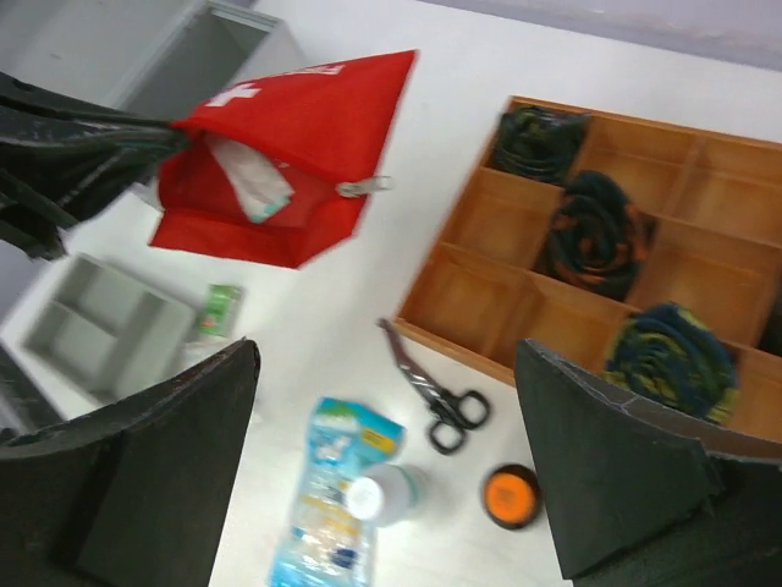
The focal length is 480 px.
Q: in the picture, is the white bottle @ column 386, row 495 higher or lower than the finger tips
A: lower
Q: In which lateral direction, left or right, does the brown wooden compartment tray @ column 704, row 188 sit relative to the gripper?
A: right
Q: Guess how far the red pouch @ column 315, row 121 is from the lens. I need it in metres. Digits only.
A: 0.266
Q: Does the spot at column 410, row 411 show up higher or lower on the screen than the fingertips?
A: lower
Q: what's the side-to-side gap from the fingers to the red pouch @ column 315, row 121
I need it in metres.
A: left: 0.040
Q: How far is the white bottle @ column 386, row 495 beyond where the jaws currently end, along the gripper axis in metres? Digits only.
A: 0.019
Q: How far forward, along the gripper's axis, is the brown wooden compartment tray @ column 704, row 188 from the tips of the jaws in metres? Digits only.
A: 0.257
